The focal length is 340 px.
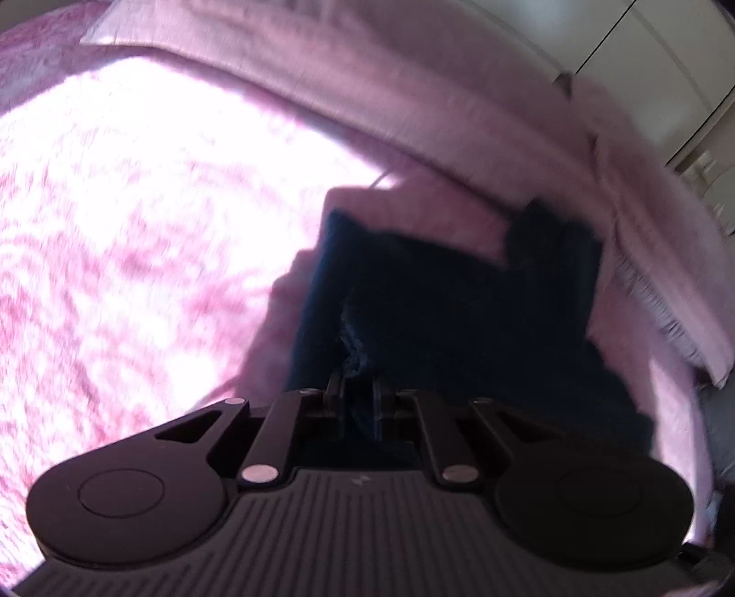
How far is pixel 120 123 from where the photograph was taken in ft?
0.838

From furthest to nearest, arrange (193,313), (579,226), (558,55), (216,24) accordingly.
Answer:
1. (558,55)
2. (579,226)
3. (216,24)
4. (193,313)

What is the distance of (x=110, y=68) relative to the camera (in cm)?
27.6

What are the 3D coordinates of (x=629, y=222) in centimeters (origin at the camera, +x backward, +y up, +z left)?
(-39.9, 12.3, -40.2)

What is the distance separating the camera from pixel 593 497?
0.159 ft

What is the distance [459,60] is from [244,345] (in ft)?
1.300

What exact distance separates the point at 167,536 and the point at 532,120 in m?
0.482

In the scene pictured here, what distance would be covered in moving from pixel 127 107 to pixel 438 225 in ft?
1.232

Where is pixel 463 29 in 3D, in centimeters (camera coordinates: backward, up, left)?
(-36.4, 39.3, -14.3)

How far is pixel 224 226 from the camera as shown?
252 millimetres

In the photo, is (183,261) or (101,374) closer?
(101,374)

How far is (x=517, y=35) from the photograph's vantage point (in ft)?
3.728

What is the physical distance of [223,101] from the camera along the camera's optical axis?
0.335 meters

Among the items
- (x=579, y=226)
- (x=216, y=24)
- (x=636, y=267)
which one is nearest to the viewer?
(x=216, y=24)

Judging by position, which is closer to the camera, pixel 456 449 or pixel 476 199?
pixel 456 449

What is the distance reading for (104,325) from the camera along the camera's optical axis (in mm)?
173

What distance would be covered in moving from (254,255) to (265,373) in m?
0.092

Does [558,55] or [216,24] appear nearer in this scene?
[216,24]

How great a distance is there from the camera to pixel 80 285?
175 millimetres

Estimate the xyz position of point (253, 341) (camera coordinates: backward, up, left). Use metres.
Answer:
(-0.216, -0.024, 0.071)

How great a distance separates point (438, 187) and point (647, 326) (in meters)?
0.554

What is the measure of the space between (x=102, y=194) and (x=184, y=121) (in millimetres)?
133

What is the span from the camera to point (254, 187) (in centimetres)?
28.5
